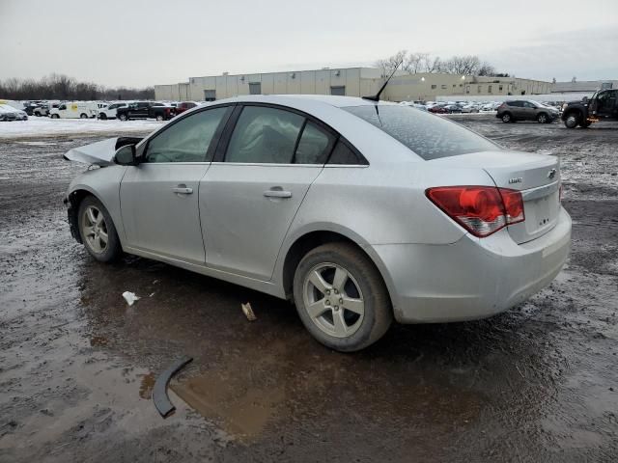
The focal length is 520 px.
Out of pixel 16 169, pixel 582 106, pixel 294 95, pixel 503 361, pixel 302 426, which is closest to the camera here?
pixel 302 426

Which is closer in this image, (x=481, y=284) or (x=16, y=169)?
(x=481, y=284)

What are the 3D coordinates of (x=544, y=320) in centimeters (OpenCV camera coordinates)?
(176, 67, 385)

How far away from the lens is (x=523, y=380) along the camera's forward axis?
3039mm

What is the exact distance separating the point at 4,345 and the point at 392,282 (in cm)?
267

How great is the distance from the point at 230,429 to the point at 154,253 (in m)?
2.25

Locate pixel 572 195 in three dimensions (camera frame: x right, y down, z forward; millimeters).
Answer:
(4613, -635, 9039)

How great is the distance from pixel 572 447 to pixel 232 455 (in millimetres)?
1614

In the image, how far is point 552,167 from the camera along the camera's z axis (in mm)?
3338

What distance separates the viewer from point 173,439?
2.53m

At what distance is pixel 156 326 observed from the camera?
381 centimetres

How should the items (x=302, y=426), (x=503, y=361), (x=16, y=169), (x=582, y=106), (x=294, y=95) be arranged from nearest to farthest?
(x=302, y=426), (x=503, y=361), (x=294, y=95), (x=16, y=169), (x=582, y=106)

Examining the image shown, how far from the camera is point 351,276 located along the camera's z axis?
3.16 metres

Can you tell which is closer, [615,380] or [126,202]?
[615,380]

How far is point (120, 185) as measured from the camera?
4652 mm

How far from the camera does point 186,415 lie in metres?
2.73

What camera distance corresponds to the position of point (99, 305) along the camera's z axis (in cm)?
421

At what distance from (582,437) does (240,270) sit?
7.68 feet

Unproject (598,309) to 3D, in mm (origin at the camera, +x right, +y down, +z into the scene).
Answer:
(2270, 610, 4047)

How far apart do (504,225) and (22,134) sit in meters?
29.6

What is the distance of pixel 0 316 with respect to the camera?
3980 millimetres

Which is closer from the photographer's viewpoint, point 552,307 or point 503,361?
point 503,361

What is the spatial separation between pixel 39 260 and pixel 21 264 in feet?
0.59
